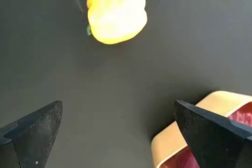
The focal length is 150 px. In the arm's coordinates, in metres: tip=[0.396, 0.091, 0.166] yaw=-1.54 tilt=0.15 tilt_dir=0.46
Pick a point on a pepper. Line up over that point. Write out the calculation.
Pepper: at (116, 19)
Spot straight below the gripper: (119, 72)
Error right in the image ≈ -0.006 m
Error up in the image ≈ 0.078 m
Image right, in the arm's axes = (cos(yaw), sin(yaw)) = (cos(-1.54), sin(-1.54)) = (0.031, -1.000)
Image up, in the arm's axes = (-sin(yaw), cos(yaw)) = (1.000, 0.031)
Move = error right · image right + error up · image up = -0.006 · (0.031, -1.000) + 0.078 · (1.000, 0.031) = (0.078, 0.008) m
Target = tip + move = (0.396, 0.091) + (0.078, 0.008) = (0.474, 0.099) m
Length of the move = √(0.078² + 0.008²) = 0.078 m
Lined up before moving (within 0.02 m)? 0.078 ≥ 0.02, so no
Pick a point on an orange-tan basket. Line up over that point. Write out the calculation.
Orange-tan basket: at (178, 139)
Spot straight below the gripper: (119, 72)
Error right in the image ≈ 0.099 m
Error up in the image ≈ -0.104 m
Image right, in the arm's axes = (cos(yaw), sin(yaw)) = (cos(-1.54), sin(-1.54)) = (0.031, -1.000)
Image up, in the arm's axes = (-sin(yaw), cos(yaw)) = (1.000, 0.031)
Move = error right · image right + error up · image up = 0.099 · (0.031, -1.000) + (-0.104) · (1.000, 0.031) = (-0.101, -0.102) m
Target = tip + move = (0.396, 0.091) + (-0.101, -0.102) = (0.295, -0.011) m
Length of the move = √((-0.101)² + (-0.102)²) = 0.144 m
Lined up before moving (within 0.02 m)? 0.144 ≥ 0.02, so no
